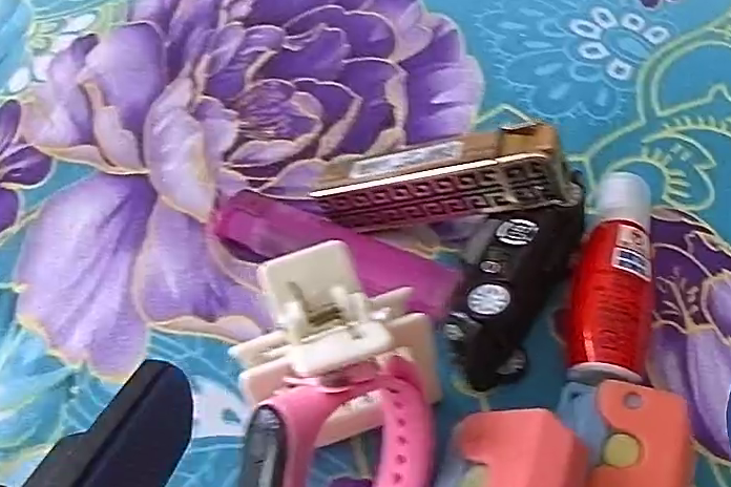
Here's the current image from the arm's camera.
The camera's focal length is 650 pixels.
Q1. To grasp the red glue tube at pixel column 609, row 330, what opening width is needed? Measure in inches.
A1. About 0.9 inches, judging by the image.

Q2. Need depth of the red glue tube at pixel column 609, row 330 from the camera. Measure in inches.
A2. It's roughly 7.0 inches from the lens.

